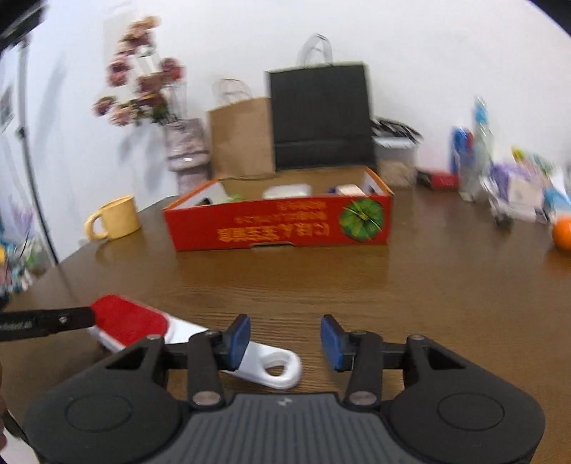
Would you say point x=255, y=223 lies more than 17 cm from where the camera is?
yes
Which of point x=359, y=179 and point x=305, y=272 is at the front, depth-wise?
point x=305, y=272
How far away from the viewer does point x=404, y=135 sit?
54.9 cm
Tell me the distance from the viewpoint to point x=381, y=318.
22.0 cm
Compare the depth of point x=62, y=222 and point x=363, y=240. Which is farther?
point x=62, y=222
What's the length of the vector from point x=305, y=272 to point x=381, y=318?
11.1 cm
